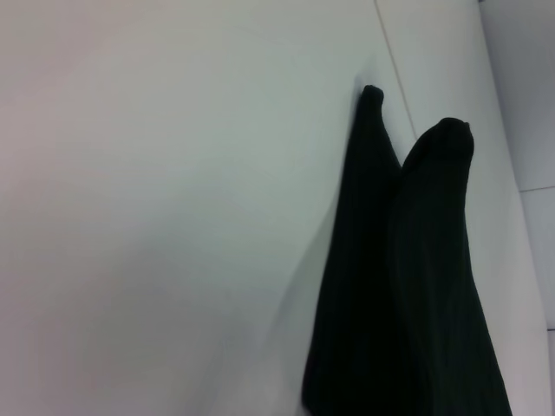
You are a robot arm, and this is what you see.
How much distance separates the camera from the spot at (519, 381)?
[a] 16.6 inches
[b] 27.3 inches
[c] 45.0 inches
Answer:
b
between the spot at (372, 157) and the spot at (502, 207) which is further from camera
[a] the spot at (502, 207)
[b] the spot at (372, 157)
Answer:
a
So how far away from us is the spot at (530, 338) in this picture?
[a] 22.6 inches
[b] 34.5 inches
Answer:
b
